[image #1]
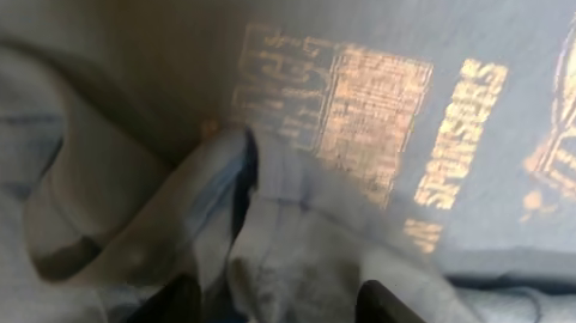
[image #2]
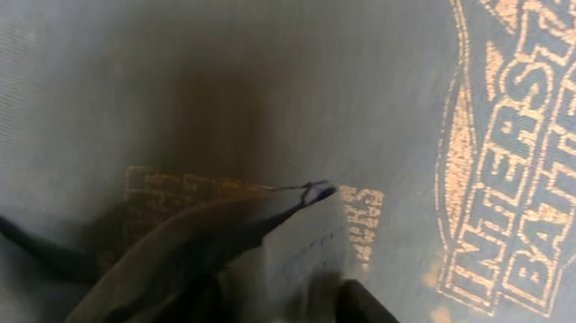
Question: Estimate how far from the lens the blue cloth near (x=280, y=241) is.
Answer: 99 millimetres

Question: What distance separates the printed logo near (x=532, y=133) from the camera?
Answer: 100 millimetres

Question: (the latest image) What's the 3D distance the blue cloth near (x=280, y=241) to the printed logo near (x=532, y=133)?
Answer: 70 millimetres

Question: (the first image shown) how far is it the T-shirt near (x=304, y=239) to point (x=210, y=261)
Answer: 25 millimetres

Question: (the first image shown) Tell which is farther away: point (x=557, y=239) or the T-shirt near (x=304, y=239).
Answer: Point (x=557, y=239)

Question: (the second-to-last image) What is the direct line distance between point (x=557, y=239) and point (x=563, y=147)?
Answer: 33 millimetres

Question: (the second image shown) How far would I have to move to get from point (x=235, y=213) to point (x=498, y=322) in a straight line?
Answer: 82 millimetres

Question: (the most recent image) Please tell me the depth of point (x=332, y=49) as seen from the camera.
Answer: 94 millimetres

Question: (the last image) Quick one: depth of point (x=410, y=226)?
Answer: 106 millimetres

